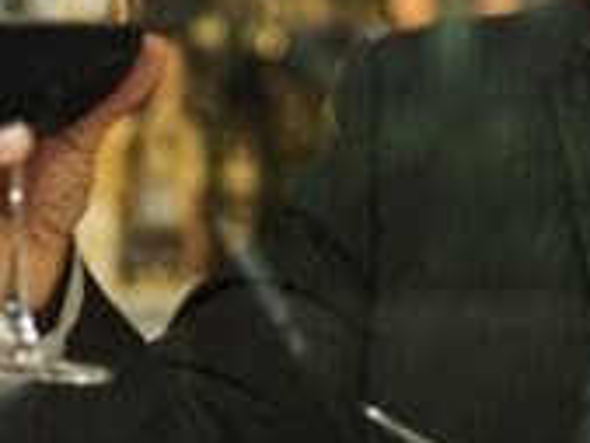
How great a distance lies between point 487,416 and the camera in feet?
6.69

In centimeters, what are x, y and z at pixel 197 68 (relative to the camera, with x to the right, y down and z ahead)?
(-7, -11, 194)

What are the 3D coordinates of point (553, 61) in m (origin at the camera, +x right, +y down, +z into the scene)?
(0.19, -0.12, 2.02)

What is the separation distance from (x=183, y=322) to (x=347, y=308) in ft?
0.50

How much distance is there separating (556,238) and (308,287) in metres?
0.19

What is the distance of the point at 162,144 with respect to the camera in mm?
1930

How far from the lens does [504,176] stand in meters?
2.04

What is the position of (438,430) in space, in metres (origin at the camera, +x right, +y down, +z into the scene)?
(0.10, 0.15, 2.03)

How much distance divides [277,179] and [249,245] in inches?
2.1

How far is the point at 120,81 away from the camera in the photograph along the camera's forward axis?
1517mm

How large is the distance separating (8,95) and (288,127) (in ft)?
1.73

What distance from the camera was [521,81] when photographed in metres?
2.03

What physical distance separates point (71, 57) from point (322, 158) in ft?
1.90

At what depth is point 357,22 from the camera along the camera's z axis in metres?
1.98

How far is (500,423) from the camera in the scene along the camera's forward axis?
6.68ft

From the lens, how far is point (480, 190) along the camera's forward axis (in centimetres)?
204

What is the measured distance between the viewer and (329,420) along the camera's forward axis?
6.72ft

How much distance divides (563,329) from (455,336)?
3.1 inches
